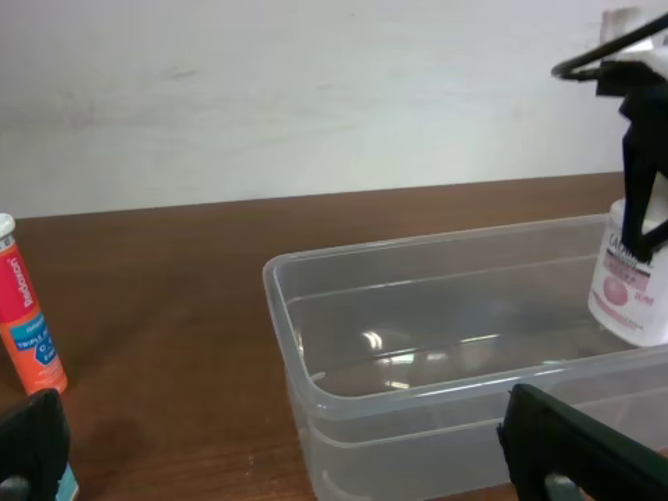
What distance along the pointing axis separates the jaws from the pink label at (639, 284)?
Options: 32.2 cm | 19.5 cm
19.5 cm

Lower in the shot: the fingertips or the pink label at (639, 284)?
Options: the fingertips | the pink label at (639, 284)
the fingertips

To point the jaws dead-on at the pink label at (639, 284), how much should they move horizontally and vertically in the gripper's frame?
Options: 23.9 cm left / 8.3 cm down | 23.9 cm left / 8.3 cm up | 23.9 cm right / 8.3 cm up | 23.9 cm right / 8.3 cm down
23.9 cm right / 8.3 cm down

